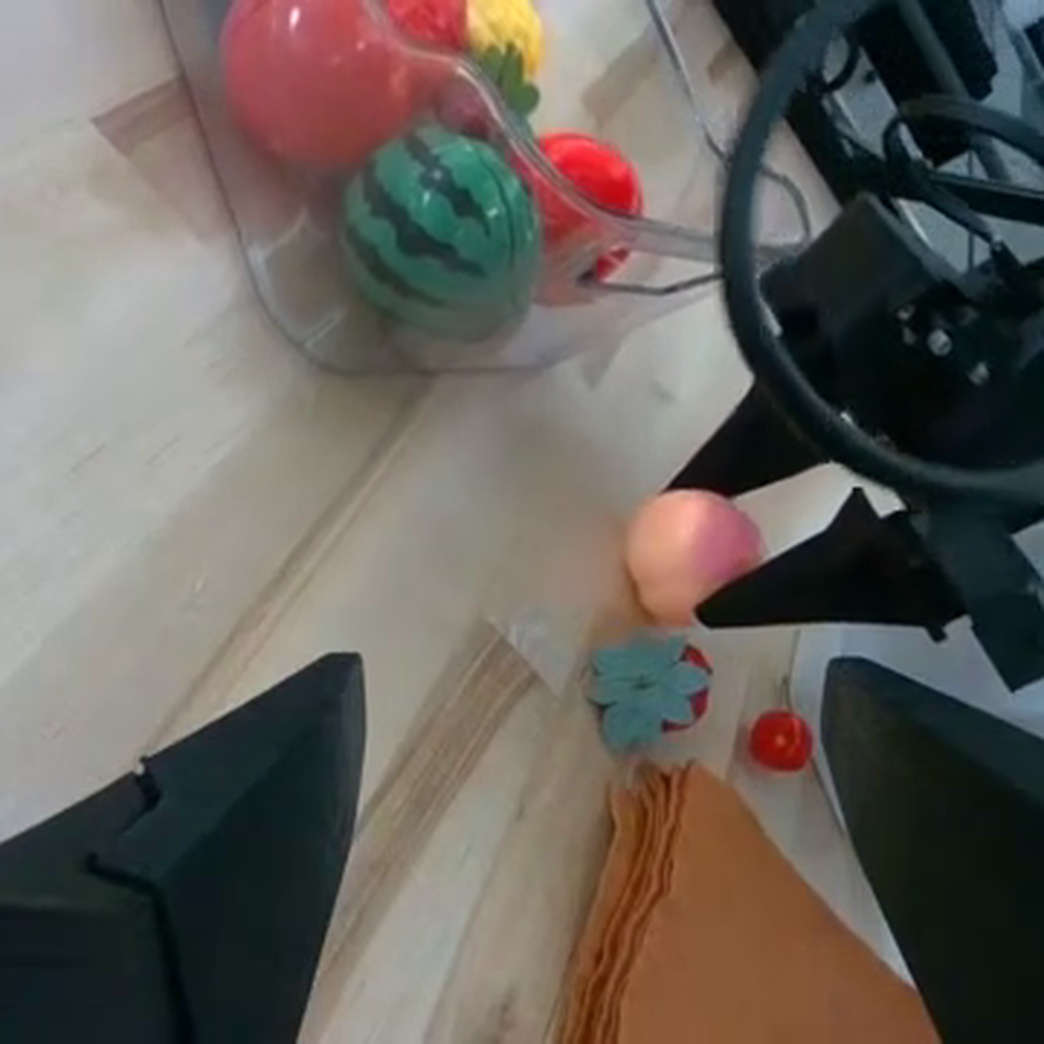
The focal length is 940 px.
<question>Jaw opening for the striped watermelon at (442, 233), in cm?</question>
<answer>5.4</answer>
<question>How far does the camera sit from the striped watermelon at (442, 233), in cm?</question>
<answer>25.5</answer>
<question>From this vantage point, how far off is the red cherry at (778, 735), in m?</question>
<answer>0.347</answer>
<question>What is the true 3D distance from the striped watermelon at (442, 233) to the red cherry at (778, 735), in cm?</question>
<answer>21.6</answer>
